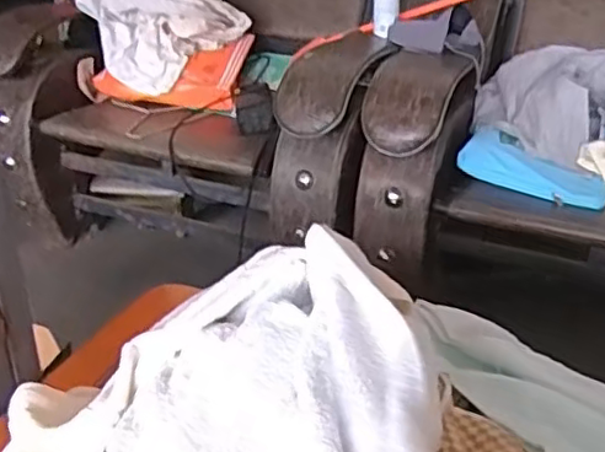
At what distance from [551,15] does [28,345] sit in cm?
128.2

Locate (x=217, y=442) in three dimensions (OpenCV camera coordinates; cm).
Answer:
(-5.9, 14.9, 50.9)

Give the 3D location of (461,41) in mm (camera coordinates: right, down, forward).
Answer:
(322, -374, 1486)

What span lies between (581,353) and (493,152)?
50.0 cm

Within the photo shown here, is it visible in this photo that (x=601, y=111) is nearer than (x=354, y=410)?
No

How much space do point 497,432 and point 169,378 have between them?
0.29 meters

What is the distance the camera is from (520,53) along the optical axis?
160.2cm

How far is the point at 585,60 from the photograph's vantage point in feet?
4.91

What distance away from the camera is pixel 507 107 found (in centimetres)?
140.7

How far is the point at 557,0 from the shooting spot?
158.7 centimetres

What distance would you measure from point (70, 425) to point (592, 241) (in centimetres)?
87.6

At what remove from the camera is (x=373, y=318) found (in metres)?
0.54

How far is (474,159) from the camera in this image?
1311 millimetres

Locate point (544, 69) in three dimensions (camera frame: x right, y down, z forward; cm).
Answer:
(48.5, -31.4, 146.6)

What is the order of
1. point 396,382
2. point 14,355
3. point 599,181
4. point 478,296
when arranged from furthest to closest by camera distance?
point 478,296 > point 599,181 > point 14,355 > point 396,382

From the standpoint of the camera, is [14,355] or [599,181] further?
[599,181]

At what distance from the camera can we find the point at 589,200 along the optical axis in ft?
4.10

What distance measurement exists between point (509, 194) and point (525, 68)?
352 millimetres

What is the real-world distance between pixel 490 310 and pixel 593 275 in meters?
0.22

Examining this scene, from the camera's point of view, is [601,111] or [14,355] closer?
[14,355]

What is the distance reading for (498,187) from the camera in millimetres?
1288

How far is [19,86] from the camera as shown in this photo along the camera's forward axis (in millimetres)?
1554

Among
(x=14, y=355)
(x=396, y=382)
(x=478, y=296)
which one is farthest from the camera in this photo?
(x=478, y=296)
